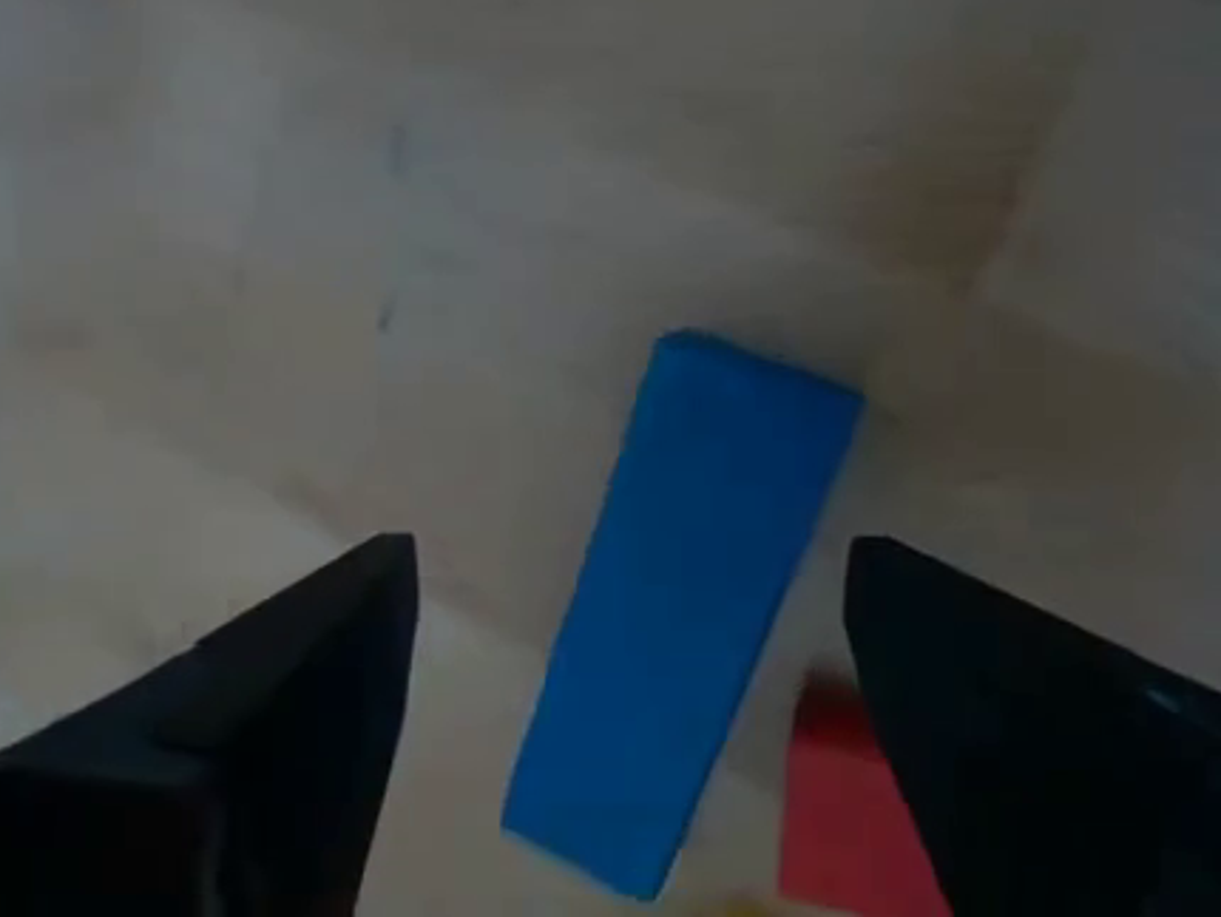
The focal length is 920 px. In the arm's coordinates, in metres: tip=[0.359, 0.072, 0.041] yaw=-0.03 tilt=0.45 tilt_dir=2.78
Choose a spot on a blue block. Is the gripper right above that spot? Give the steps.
Blue block: pixel (685, 603)
Spot straight below the gripper: (700, 502)
Error right in the image: about -0.002 m
Error up in the image: about -0.015 m
Image right, in the arm's axes = (cos(yaw), sin(yaw)) = (cos(-0.03), sin(-0.03)) = (1.000, -0.030)
Image up, in the arm's axes = (-sin(yaw), cos(yaw)) = (0.030, 1.000)
Move = error right * image right + error up * image up = -0.002 * (1.000, -0.030) + (-0.015) * (0.030, 1.000) = (-0.002, -0.015) m
Goal = tip + move = (0.359, 0.072) + (-0.002, -0.015) = (0.357, 0.057) m
Length of the move = sqrt((-0.002)^2 + (-0.015)^2) = 0.015 m
Lined up (within 0.02 m)? 0.015 < 0.02, so yes
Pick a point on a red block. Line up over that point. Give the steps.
Red block: pixel (858, 804)
Spot straight below the gripper: (700, 502)
Error right in the image: about 0.025 m
Error up in the image: about -0.042 m
Image right, in the arm's axes = (cos(yaw), sin(yaw)) = (cos(-0.03), sin(-0.03)) = (1.000, -0.030)
Image up, in the arm's axes = (-sin(yaw), cos(yaw)) = (0.030, 1.000)
Move = error right * image right + error up * image up = 0.025 * (1.000, -0.030) + (-0.042) * (0.030, 1.000) = (0.024, -0.043) m
Goal = tip + move = (0.359, 0.072) + (0.024, -0.043) = (0.383, 0.029) m
Length of the move = sqrt(0.024^2 + (-0.043)^2) = 0.049 m
Lined up before the move (within 0.02 m)? 0.049 >= 0.02, so no
